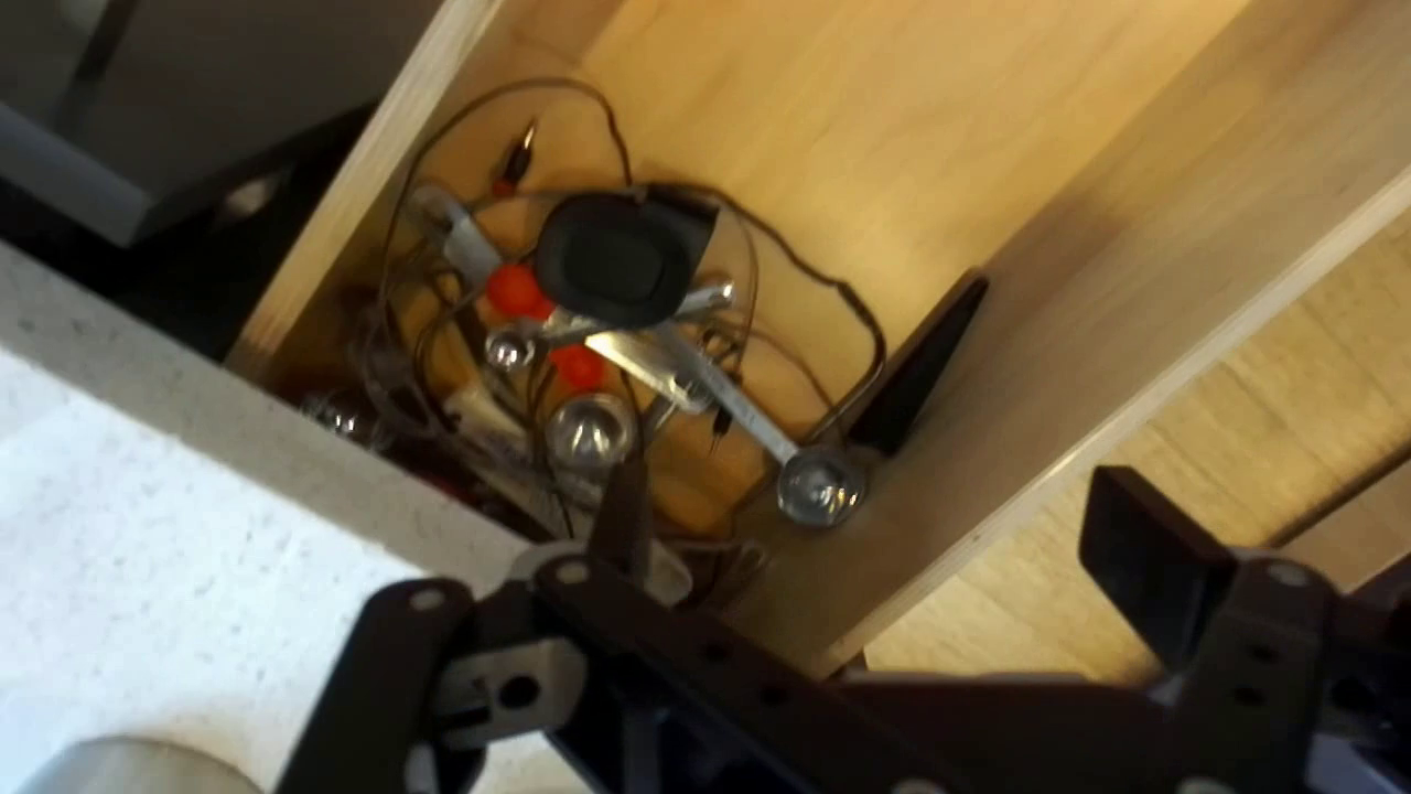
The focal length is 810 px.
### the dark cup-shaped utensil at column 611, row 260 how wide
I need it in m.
0.060 m

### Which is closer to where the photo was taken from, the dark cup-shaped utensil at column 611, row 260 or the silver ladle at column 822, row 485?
the dark cup-shaped utensil

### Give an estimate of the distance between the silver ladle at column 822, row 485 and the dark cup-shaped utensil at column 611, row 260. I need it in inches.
5.7 in

